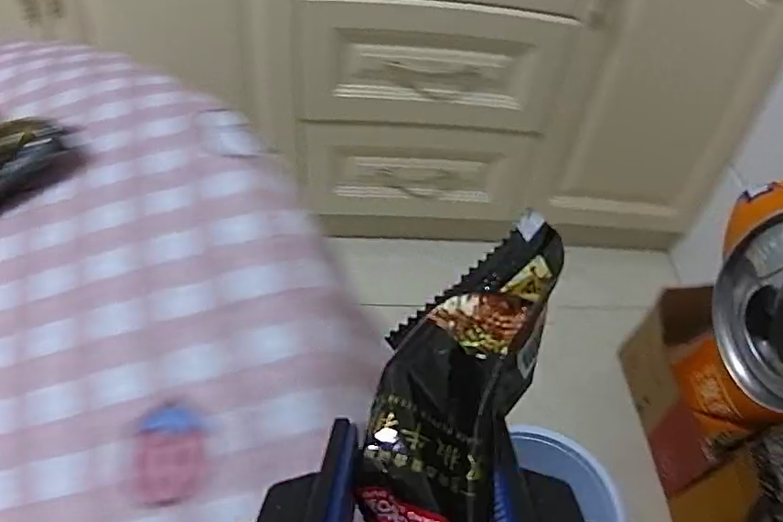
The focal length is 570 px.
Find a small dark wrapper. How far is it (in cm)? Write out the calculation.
Location: (453, 381)
Endpoints: (379, 384), (507, 412)
Size in pixels = sqrt((507 - 379)^2 + (412 - 384)^2) = 131 px
Real size ≈ 2.7 cm
Distance from the camera = focal length * real size / size in pixels = 570 * 2.7 / 131 = 11.7 cm
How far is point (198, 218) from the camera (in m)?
0.192
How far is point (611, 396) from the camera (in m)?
0.991
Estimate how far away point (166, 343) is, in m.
0.160
